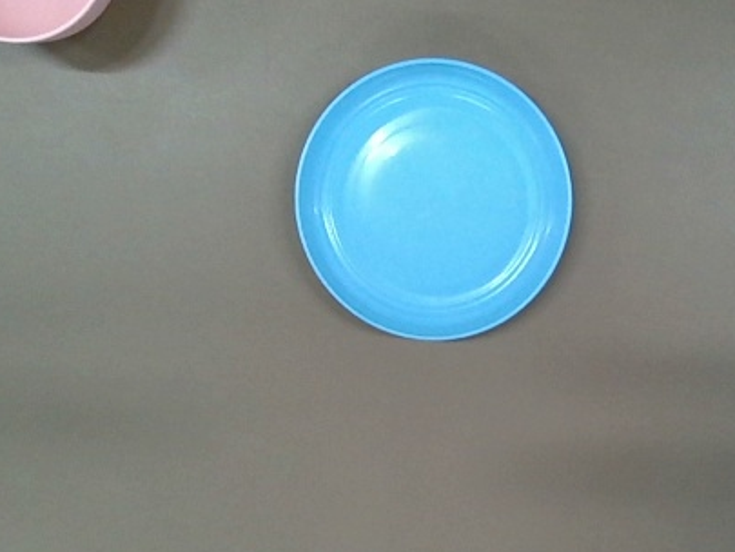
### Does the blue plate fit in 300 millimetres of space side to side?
Yep

